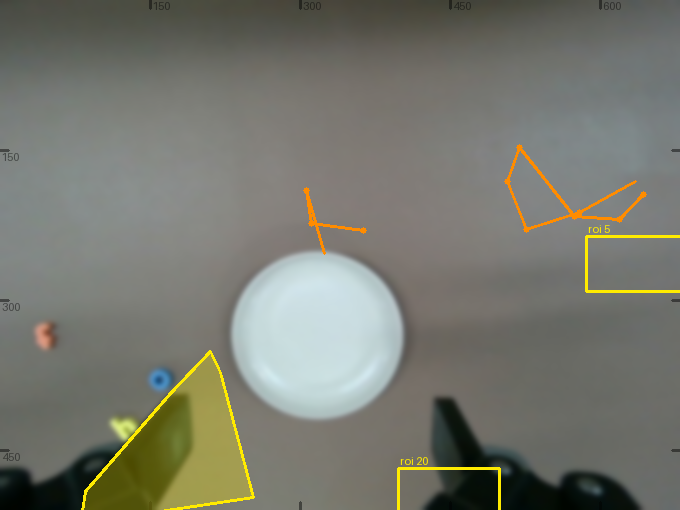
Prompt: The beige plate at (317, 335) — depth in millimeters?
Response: Around 497 millimeters.

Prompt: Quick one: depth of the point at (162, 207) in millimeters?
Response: I'd estimate 485 millimeters.

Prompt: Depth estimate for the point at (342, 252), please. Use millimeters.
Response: Around 491 millimeters.

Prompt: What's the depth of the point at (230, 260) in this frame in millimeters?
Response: That's 492 millimeters.

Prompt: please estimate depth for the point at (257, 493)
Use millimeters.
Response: 523 millimeters from the camera.

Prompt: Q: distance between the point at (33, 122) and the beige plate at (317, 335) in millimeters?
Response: roughly 415 millimeters

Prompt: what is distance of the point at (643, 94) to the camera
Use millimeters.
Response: 474 millimeters or so.

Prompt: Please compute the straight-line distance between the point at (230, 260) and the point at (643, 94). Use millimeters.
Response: About 523 millimeters, straight-line.

